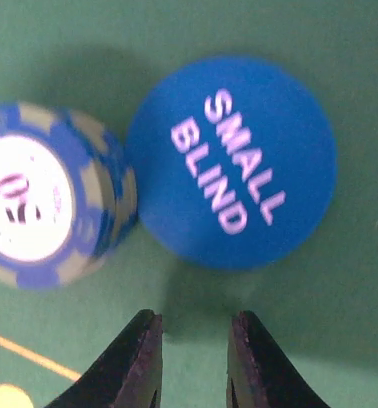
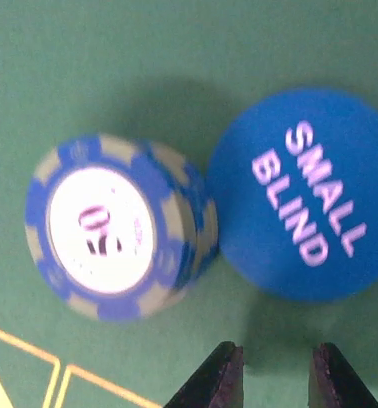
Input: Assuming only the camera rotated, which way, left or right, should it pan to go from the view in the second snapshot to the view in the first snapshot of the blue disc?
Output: Right.
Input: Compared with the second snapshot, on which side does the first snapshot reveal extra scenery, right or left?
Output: Right.
